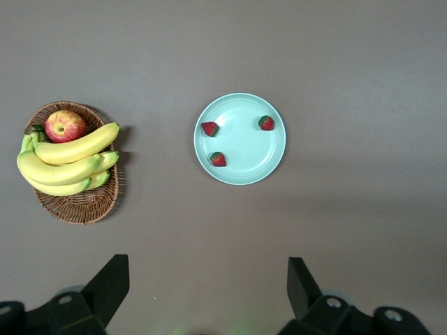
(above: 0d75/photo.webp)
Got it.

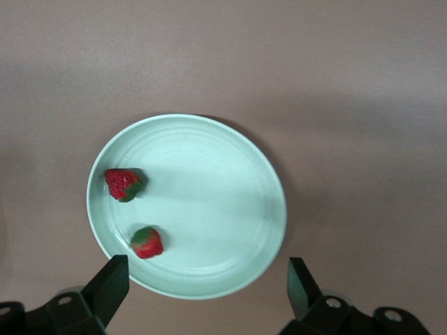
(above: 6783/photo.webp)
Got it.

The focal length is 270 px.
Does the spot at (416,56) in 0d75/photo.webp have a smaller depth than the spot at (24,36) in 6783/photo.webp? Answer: nope
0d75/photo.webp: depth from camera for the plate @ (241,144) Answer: roughly 608 millimeters
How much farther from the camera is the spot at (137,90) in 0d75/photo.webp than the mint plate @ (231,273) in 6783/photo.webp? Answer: 309 millimeters
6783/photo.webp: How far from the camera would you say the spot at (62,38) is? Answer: roughly 251 millimeters
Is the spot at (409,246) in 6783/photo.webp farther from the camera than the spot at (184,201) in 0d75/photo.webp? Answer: nope
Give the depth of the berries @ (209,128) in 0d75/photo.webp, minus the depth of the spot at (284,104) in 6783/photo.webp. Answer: 328 millimeters
